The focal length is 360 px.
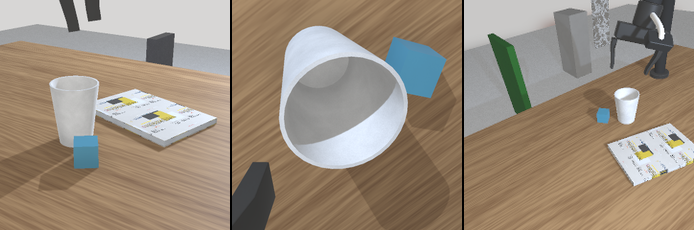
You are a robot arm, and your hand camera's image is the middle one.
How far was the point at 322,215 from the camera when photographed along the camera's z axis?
429 mm

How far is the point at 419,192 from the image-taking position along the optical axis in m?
0.449

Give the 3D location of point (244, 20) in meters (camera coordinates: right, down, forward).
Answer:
(-0.084, -0.078, 0.308)

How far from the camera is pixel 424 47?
342 mm

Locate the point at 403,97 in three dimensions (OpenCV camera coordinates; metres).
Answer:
(0.039, -0.012, 0.246)

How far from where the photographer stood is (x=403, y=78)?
1.058 ft

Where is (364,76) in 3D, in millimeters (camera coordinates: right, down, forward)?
(16, -32, 308)

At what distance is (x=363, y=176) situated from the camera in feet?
1.364

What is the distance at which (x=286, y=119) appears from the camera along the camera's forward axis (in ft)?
0.817

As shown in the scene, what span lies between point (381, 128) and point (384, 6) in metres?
0.123

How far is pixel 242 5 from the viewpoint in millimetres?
302

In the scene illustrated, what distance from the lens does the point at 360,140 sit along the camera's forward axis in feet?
0.914

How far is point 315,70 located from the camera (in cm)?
33.8

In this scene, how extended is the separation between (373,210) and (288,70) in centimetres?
25.4
